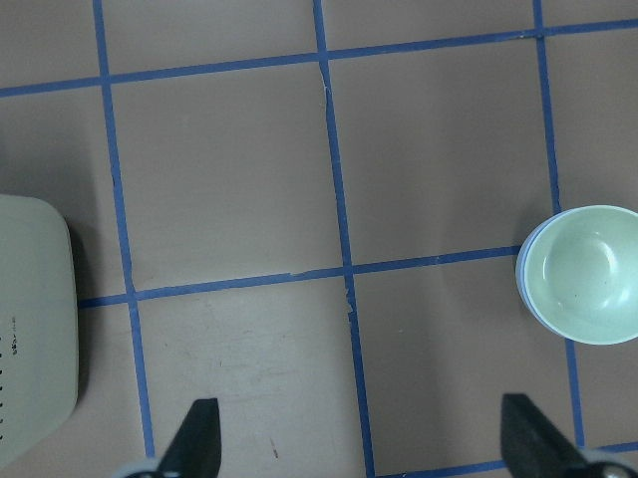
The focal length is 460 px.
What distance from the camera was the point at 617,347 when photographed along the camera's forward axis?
1.731 ft

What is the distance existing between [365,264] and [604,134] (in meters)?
0.308

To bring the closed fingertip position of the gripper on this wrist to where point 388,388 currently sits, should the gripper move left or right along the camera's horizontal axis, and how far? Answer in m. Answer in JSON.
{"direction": "right", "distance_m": 0.061}

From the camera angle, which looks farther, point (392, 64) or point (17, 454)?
point (392, 64)

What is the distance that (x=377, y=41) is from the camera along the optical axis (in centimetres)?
51.5

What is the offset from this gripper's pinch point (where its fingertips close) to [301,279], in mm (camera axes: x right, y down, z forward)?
(-36, -12, 356)

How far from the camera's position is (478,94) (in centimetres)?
51.7

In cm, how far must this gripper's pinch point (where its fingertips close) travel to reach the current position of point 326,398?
37.9

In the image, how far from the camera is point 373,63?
515mm

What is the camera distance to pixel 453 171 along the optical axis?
0.518 meters

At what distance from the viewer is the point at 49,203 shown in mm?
484

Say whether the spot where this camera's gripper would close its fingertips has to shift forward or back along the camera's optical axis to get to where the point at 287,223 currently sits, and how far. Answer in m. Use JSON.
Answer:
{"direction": "forward", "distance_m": 0.355}

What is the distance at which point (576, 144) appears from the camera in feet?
1.707

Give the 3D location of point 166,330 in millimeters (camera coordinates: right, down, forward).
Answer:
(-175, 103, 515)

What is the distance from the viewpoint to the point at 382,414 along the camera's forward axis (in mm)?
520

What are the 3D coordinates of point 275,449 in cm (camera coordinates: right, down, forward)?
(-5.4, 23.8, 51.9)

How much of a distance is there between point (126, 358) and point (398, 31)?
0.476 m

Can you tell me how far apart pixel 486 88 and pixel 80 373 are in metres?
0.557

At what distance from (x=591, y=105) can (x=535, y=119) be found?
0.216 feet

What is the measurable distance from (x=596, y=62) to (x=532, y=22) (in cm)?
8.5

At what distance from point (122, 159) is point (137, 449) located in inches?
12.81

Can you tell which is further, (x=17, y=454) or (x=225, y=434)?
(x=225, y=434)

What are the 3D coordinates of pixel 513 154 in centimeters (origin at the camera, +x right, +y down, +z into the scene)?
(21.4, -9.4, 51.9)

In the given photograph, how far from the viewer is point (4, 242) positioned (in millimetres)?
398
